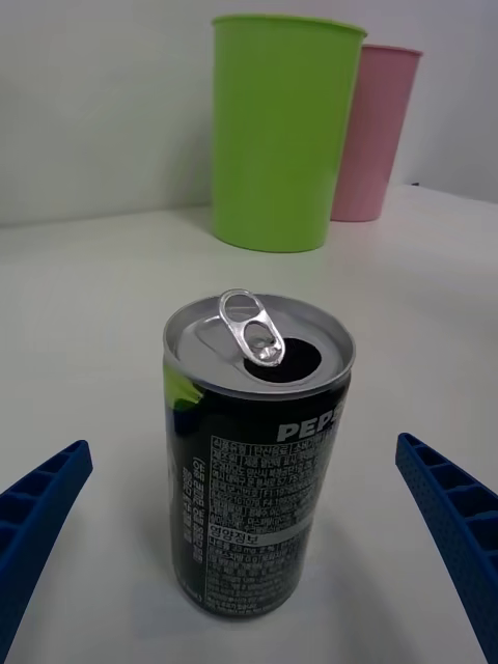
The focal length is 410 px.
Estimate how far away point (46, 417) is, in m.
0.23
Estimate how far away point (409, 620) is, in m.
0.15
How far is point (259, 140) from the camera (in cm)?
42.5
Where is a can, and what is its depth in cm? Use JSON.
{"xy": [258, 457], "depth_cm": 10.1}
